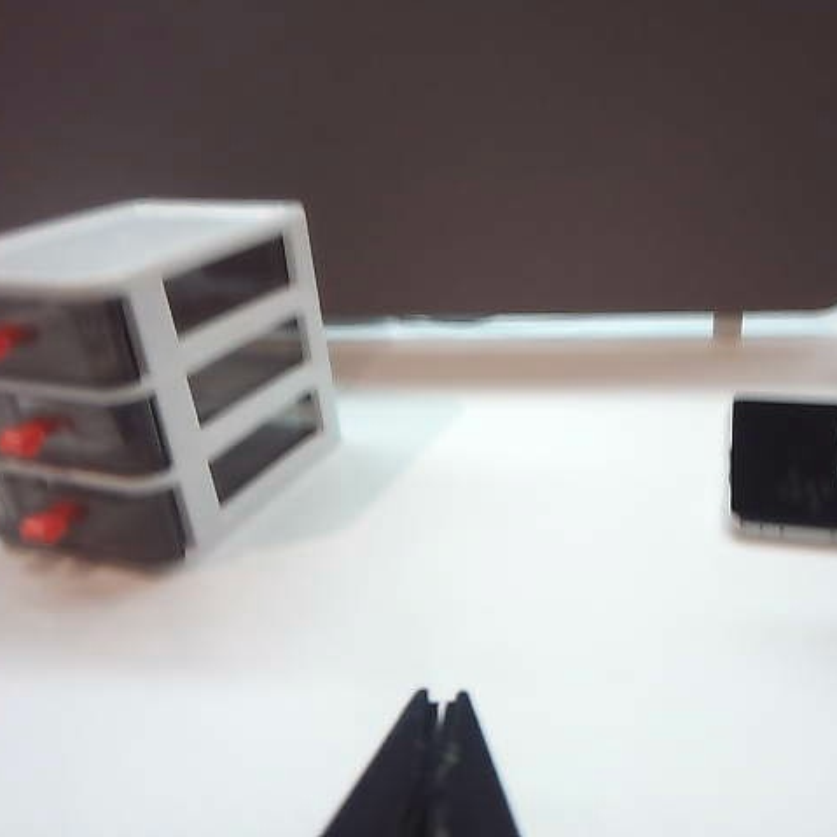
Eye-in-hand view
Query: After going 7 inches forward, am I still short of the phone at (801, 479)? Answer yes or no.
Result: yes
Query: is the phone at (801, 479) more right than the gripper fingers
Answer yes or no.
Result: yes
Query: How far is the drawer at (9, 425) from where the fingertips are? Give it in inches.
Result: 15.4 inches
